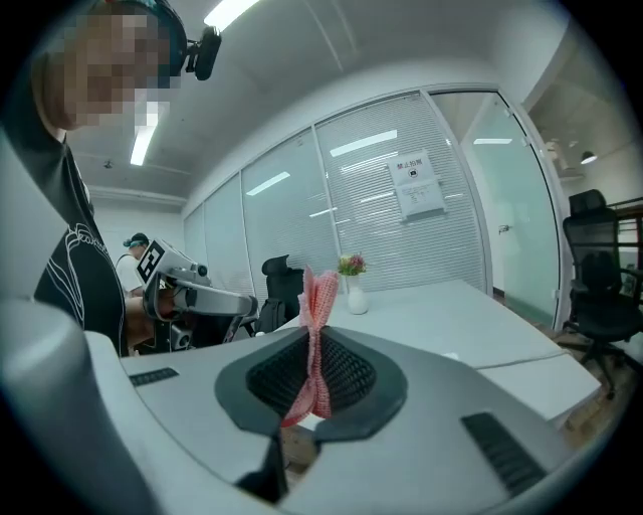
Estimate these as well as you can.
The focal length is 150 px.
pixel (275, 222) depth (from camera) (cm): 168.1
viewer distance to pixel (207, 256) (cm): 247.5
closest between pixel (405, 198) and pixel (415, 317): pixel (415, 317)
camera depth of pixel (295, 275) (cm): 137.7
